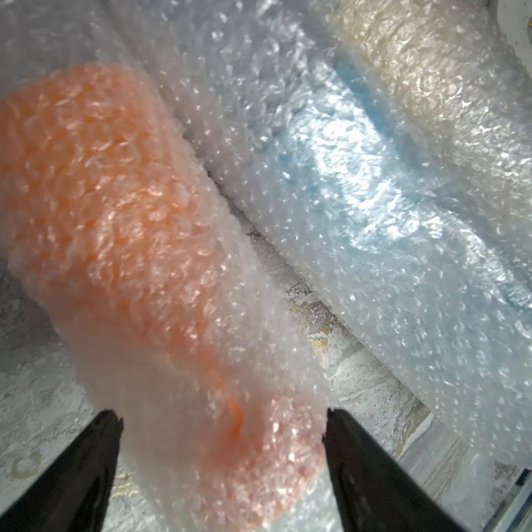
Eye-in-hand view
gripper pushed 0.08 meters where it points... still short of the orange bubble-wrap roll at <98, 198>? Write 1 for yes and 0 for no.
0
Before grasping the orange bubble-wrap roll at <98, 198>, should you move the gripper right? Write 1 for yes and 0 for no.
0
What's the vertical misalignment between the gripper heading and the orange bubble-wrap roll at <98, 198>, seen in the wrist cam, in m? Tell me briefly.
0.060 meters up in the tool frame.
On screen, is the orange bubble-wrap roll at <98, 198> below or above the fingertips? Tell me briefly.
In the image, the orange bubble-wrap roll at <98, 198> is above the fingertips.
